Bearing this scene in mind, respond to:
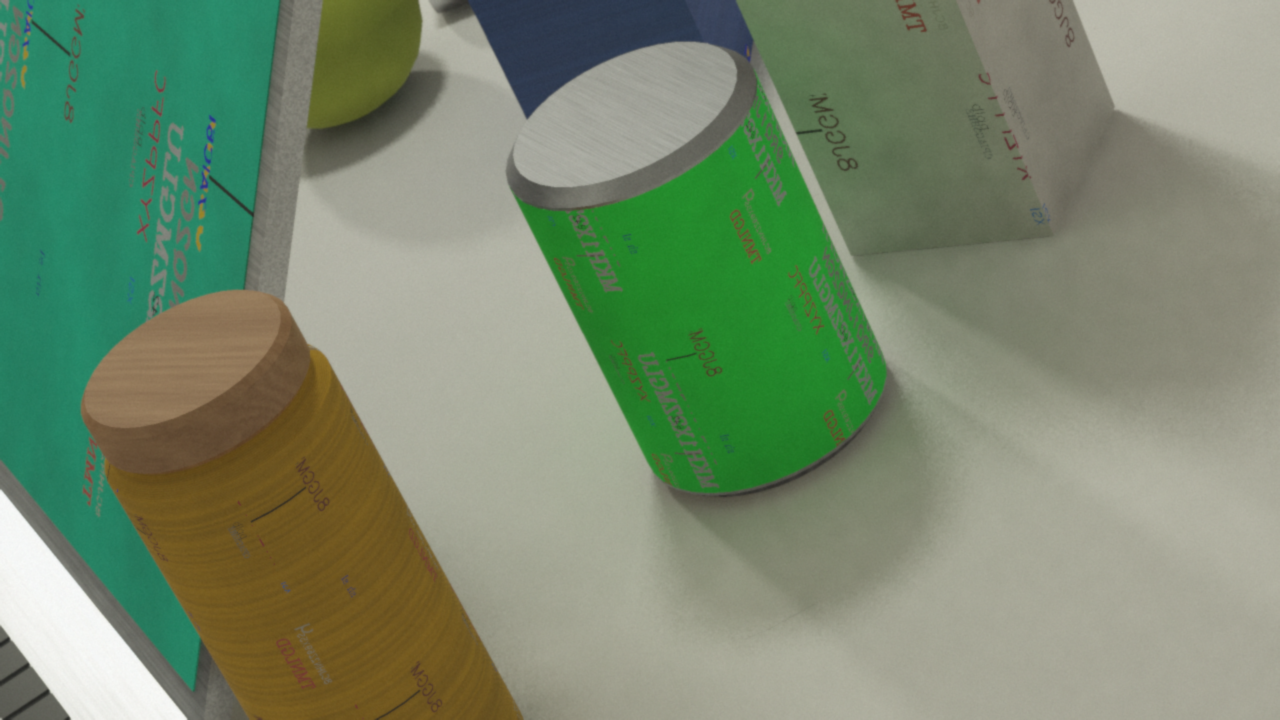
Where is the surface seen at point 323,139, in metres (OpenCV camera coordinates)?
(-0.111, -0.077, 1.376)

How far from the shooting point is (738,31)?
129.3cm

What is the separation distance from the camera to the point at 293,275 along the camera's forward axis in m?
1.30

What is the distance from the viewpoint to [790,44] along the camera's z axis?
1.13 meters

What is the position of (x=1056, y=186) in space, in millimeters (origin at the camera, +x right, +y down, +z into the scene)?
(122, -51, 1144)

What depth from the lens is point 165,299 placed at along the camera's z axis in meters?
1.11

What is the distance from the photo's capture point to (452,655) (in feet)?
3.30

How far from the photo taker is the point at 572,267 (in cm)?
106.2

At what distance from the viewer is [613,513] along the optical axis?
43.97 inches

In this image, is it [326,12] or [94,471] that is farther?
[326,12]

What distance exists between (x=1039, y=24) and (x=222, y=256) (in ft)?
0.83

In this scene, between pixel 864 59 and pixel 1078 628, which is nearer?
pixel 1078 628

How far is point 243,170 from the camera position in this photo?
3.456ft

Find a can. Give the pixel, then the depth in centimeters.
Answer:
(698, 268), 105.1 centimeters

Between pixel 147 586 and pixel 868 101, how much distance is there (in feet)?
0.82

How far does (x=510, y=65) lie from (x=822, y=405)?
229mm

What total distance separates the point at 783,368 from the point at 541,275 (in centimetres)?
18.4

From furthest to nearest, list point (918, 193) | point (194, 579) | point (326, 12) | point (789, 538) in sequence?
point (326, 12)
point (918, 193)
point (789, 538)
point (194, 579)
